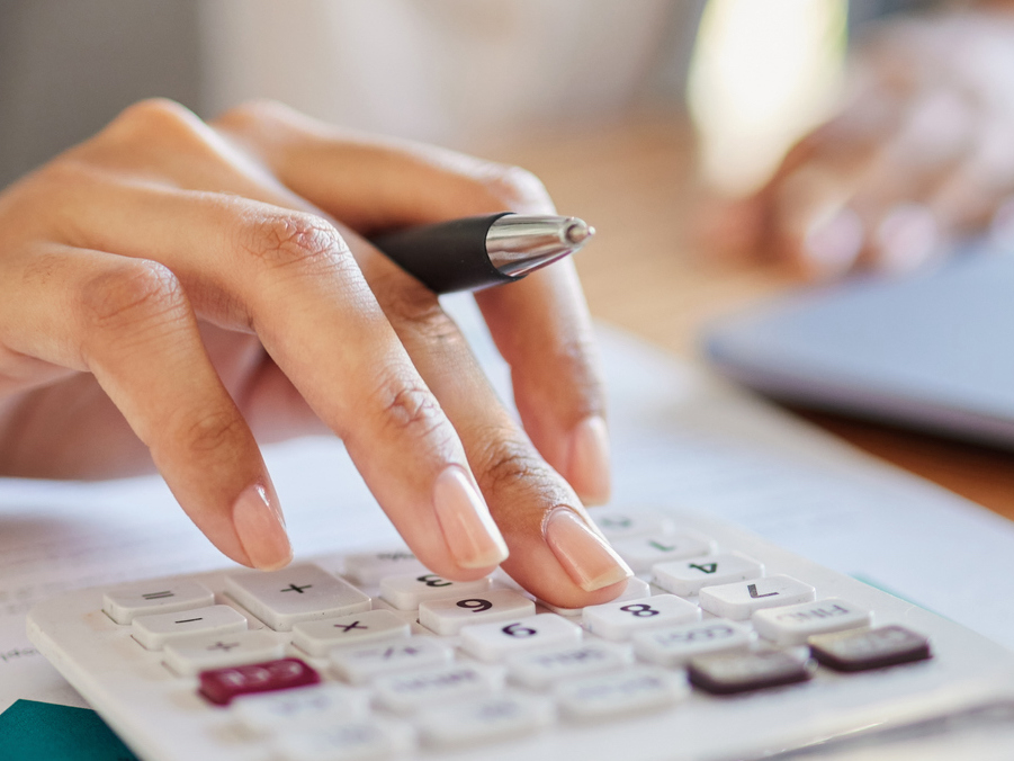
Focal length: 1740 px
**Question:** need width of the black pen
Answer in m. Roughly is fine.
**Answer:** Approx. 0.01 meters.

**Question:** depth from camera for the black pen
Answer in m. Roughly is fine.
**Answer:** Approx. 0.28 meters.

**Question:** Depth of the calculator key at (296, 596) from the viewer (m)? Roughly is fine.
**Answer:** Approx. 0.25 meters.

